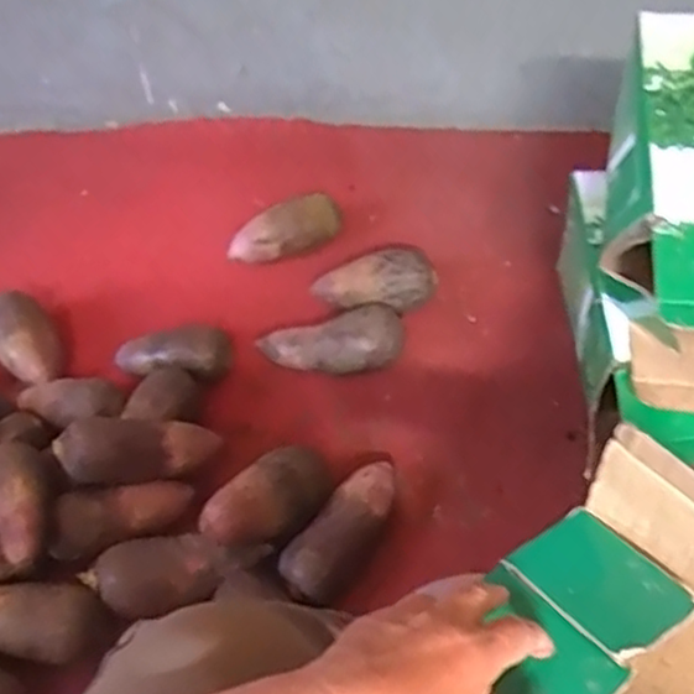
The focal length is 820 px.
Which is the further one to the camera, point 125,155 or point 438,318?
point 125,155

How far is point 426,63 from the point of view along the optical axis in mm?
1295

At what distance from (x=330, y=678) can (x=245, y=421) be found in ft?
2.338

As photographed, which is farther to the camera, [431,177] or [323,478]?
[431,177]

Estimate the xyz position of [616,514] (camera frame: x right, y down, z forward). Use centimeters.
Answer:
(15.6, 9.7, 47.9)

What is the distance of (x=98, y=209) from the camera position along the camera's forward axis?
4.003 ft

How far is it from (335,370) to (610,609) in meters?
0.599

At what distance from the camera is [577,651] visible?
43.4 cm

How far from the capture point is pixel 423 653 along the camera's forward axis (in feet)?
1.151

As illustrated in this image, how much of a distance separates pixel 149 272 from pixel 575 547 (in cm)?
86.2

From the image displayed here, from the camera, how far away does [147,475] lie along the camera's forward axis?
0.872 meters

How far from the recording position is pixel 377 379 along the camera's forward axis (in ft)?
3.387

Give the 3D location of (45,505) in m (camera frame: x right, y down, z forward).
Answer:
(-0.305, 0.160, 0.830)

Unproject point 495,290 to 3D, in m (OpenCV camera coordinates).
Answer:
(0.201, -0.077, 1.119)

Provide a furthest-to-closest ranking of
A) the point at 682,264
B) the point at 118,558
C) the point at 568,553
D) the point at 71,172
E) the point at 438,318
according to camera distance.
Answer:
the point at 71,172 → the point at 438,318 → the point at 118,558 → the point at 682,264 → the point at 568,553

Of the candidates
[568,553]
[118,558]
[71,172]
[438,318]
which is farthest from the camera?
[71,172]

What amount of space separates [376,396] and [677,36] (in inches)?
20.54

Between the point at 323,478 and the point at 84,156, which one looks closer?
the point at 323,478

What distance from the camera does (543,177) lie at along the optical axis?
122.4 cm

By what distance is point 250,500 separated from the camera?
2.647 ft

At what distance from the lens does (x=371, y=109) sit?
1.340 metres

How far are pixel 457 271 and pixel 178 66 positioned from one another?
0.545 meters

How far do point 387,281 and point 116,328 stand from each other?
408mm
